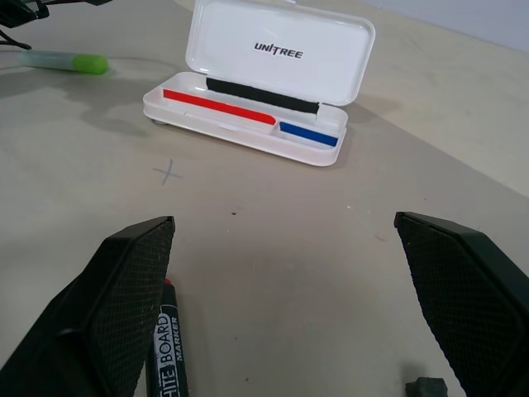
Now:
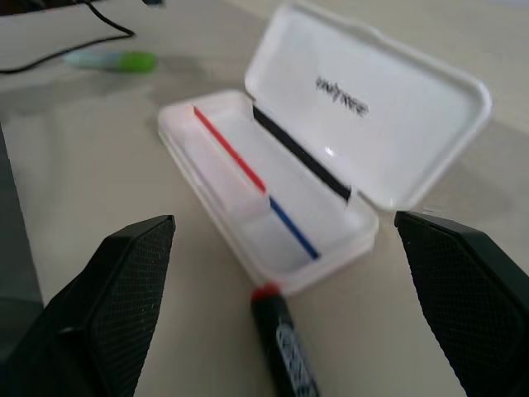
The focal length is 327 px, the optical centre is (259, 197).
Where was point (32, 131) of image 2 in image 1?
out of view
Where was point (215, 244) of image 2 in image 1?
hidden
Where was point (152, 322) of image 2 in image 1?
on the gripper
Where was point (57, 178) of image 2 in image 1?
out of view
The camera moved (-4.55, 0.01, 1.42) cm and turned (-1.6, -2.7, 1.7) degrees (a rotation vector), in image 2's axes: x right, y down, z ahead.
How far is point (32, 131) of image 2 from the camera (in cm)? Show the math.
In image 1: out of view, so can't triangulate
Depth by eye ~ 31.4 cm
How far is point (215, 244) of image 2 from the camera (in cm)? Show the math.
In image 1: hidden, so can't triangulate
Depth by eye ~ 21.9 cm
